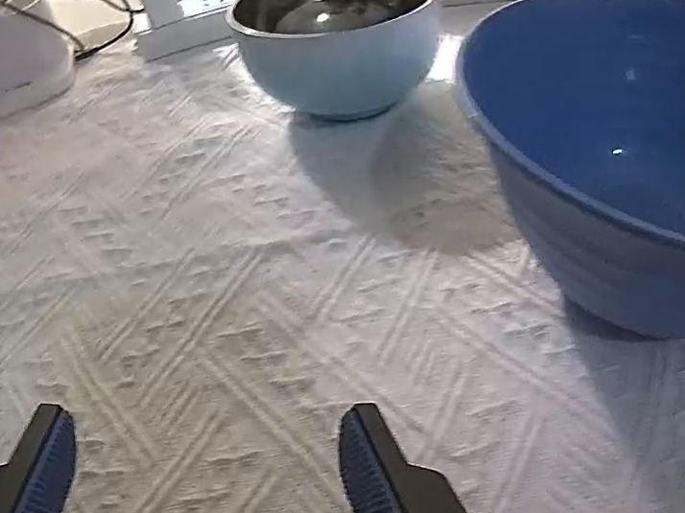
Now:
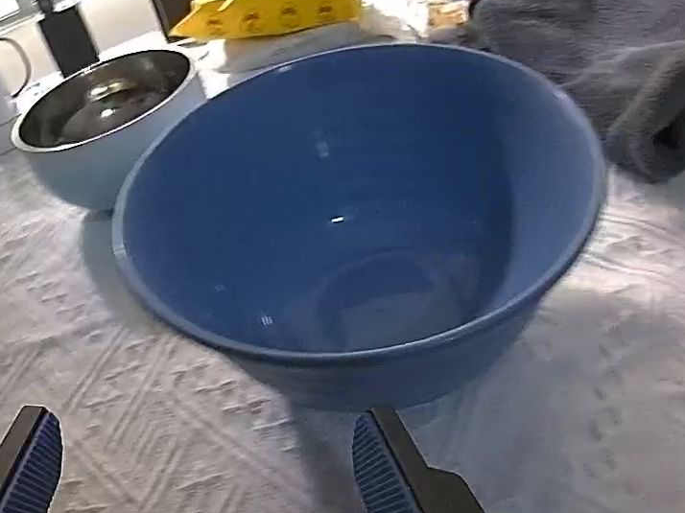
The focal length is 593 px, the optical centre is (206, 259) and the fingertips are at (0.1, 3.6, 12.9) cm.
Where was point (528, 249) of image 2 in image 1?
out of view
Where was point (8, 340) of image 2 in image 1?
[219, 242]
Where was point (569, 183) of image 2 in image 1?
out of view
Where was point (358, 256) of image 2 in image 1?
[634, 190]
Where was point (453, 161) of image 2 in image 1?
out of view
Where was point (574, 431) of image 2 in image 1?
out of view
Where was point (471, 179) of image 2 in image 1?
out of view
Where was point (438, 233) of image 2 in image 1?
out of view
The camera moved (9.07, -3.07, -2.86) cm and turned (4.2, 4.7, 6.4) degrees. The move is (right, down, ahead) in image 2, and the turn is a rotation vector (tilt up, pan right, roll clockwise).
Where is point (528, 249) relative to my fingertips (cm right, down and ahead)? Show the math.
Same point in image 1: out of view, so can't triangulate
Depth by eye ≈ 19.6 cm
Right of the camera ≈ 11.9 cm
Down from the camera ≈ -0.4 cm
Offset = (right, down, depth) − fingertips = (11.9, -0.4, 19.6) − (0.1, 3.6, 12.9) = (11.8, -4.0, 6.7) cm
Between the fingers? no
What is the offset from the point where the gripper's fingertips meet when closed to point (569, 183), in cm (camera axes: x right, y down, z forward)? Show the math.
Same point in image 1: out of view, so can't triangulate
Depth by eye ≈ 16.6 cm
Right of the camera ≈ 11.9 cm
Down from the camera ≈ -2.5 cm
Offset = (right, down, depth) − fingertips = (11.9, -2.5, 16.6) − (0.1, 3.6, 12.9) = (11.8, -6.1, 3.7) cm
Between the fingers? no
